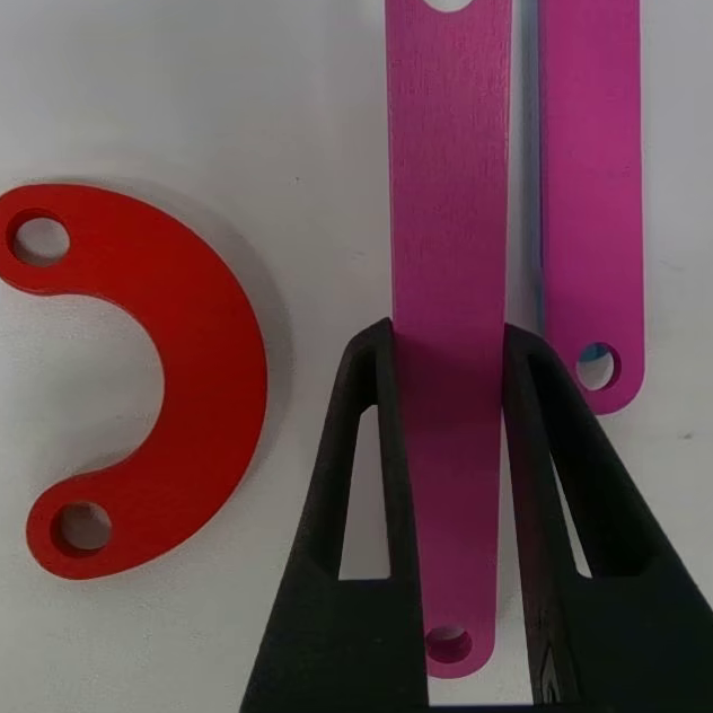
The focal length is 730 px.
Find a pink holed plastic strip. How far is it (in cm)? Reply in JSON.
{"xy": [447, 47], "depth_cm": 10.5}
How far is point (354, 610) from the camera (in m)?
0.08
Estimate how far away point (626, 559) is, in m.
0.09
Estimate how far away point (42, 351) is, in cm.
12.9
